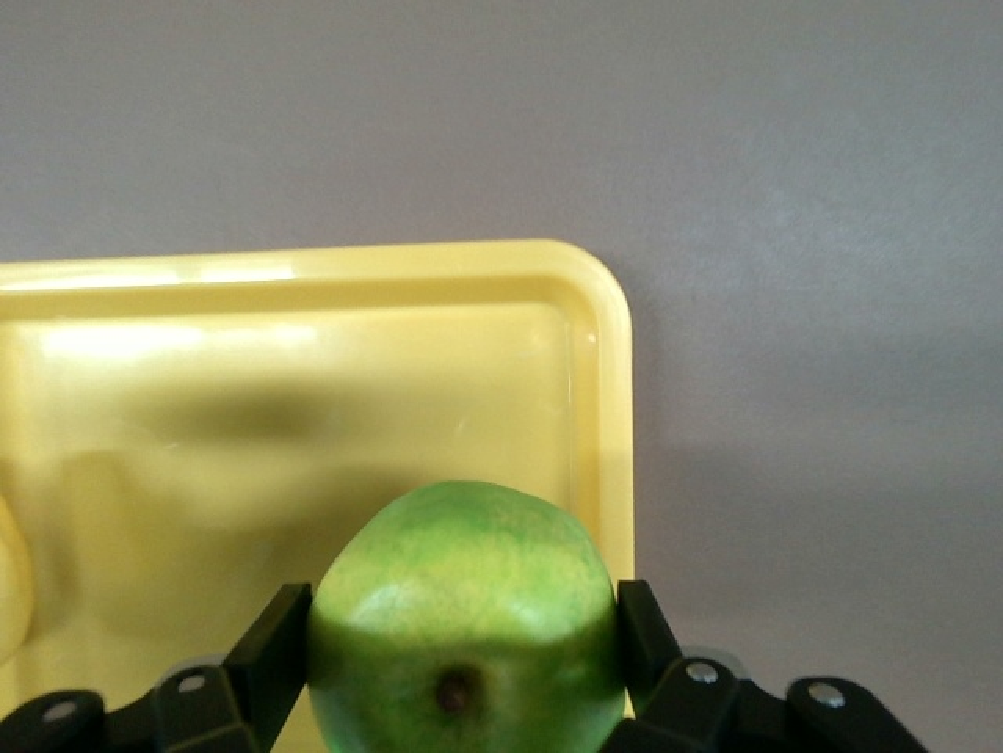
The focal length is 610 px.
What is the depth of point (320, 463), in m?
0.285
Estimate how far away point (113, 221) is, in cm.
28.7
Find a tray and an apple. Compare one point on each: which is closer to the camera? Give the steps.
Tray: at (213, 414), depth ≈ 28.7 cm
Apple: at (461, 623), depth ≈ 12.6 cm
Depths: 12.6 < 28.7
Closer to the camera: apple
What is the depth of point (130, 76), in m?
0.281
